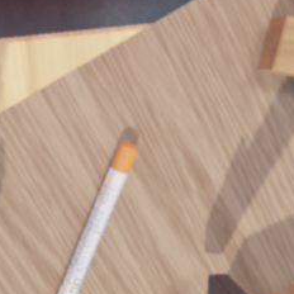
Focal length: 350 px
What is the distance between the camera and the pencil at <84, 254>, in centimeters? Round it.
Roughly 14 centimeters.
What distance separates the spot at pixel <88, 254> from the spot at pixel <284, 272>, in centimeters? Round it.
Just about 9 centimeters.
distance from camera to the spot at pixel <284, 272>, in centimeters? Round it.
It's about 18 centimeters away.
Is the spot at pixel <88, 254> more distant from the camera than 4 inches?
Yep
